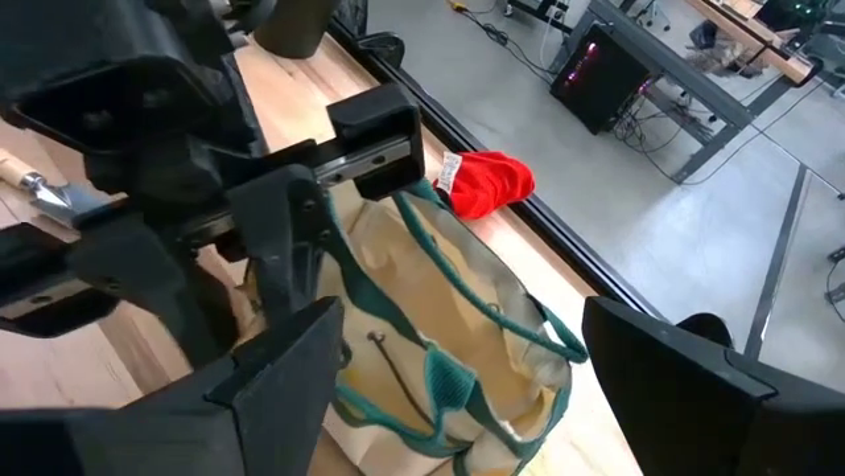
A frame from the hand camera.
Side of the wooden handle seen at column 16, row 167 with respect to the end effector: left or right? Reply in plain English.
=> Looks like left.
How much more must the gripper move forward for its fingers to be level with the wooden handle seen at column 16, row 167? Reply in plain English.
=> 0.215 m forward.
